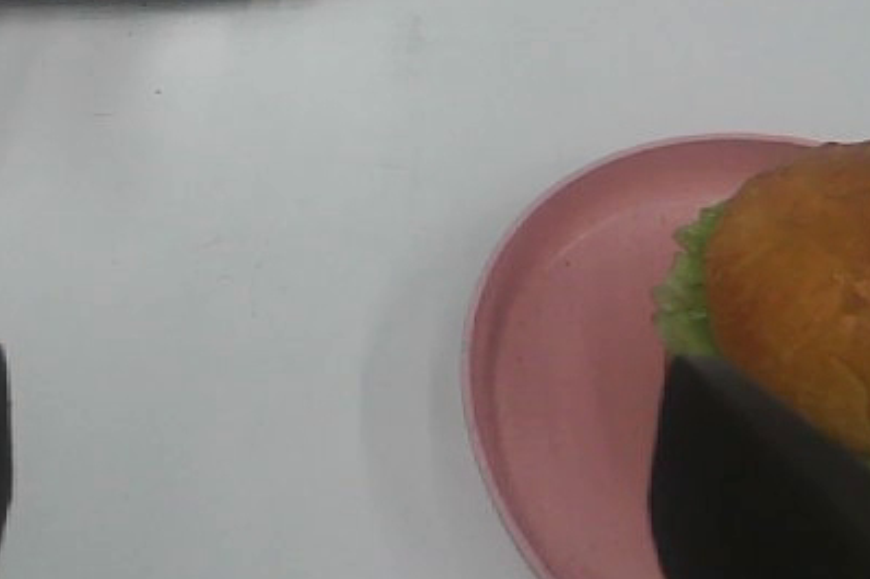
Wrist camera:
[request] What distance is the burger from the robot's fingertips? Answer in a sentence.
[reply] I'd put it at 19.3 cm.
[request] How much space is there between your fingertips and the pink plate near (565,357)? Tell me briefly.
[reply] 28.3 cm, roughly.
